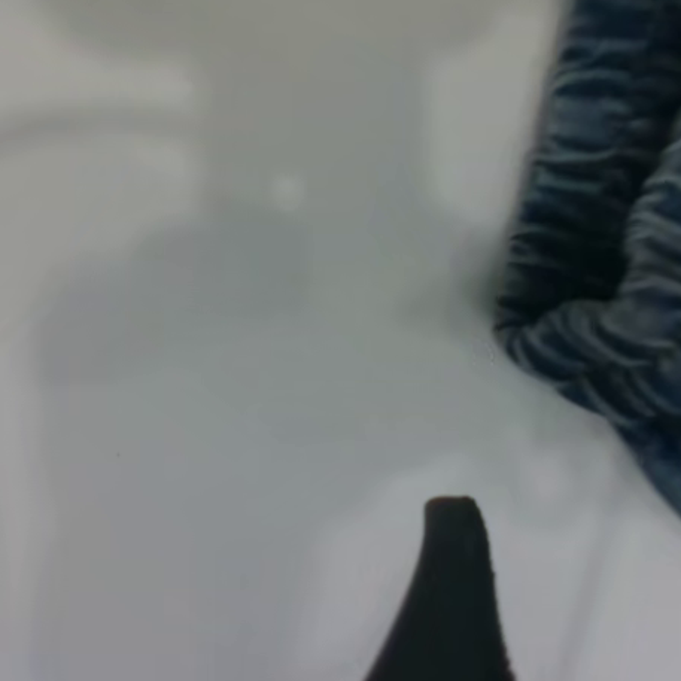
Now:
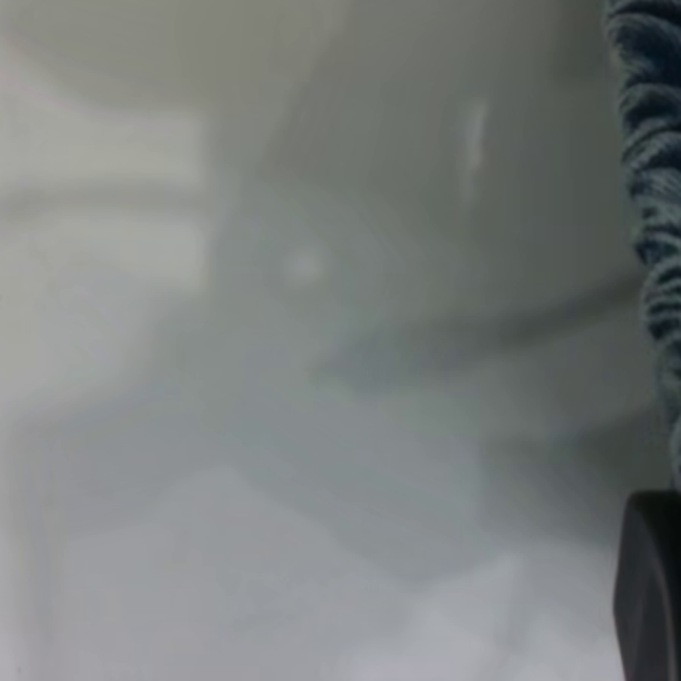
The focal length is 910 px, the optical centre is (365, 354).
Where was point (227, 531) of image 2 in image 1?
[283, 374]
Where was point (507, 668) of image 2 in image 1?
[494, 500]
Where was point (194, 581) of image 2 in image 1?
[255, 412]
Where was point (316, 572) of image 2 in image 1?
[350, 412]
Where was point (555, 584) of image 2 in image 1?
[535, 436]
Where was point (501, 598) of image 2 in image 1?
[493, 444]
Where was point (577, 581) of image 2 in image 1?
[553, 435]
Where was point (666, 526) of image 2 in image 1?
on the gripper
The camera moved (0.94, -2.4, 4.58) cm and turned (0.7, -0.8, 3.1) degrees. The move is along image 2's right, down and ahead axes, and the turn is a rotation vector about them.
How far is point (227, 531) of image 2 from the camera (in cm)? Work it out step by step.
Match in image 1: (283, 374)
Lens distortion: small
Without the rotation = (283, 374) rotated by (-0.7, 0.8, -3.1) degrees = (297, 389)
Shift in y = 389 - 531 = -142 px
Pixels from centre = 389 - 354 = 35 px
Depth = (focal length * move down - pixels from centre * move ahead) / shift = (910 * (-2.4) - 35 * 4.58) / (-142) = (-2184 - 160.3) / (-142) = -2344.3 / (-142) = 16.5 cm
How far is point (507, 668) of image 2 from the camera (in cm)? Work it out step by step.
Match in image 1: (494, 500)
Lens distortion: small
Without the rotation = (494, 500) rotated by (-0.7, 0.8, -3.1) degrees = (515, 504)
Shift in y = 504 - 668 = -164 px
Pixels from centre = 504 - 354 = 150 px
Depth = (focal length * move down - pixels from centre * move ahead) / shift = (910 * (-2.4) - 150 * 4.58) / (-164) = (-2184 - 687) / (-164) = -2871 / (-164) = 17.5 cm
